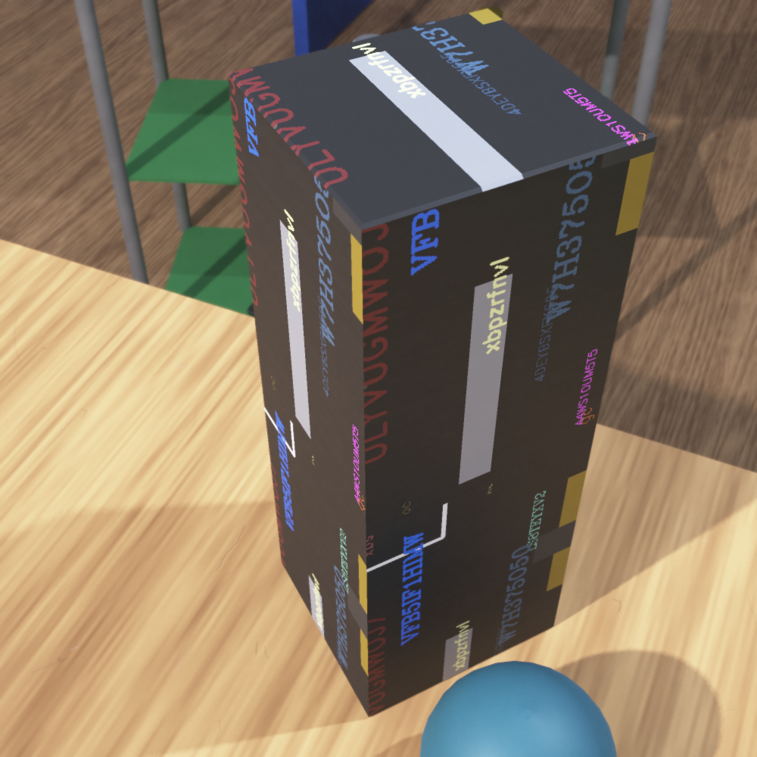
Tell me the distance from the camera to the box at [432, 331]. [millimetres] Roughly is fine.
237 mm
Estimate the camera's range to the surface at [557, 431]. [millimetres] Roughly is fine.
289 mm
Is the surface at [63, 253] in front of the surface at [699, 467], as seen from the camera? (Y/N)
N
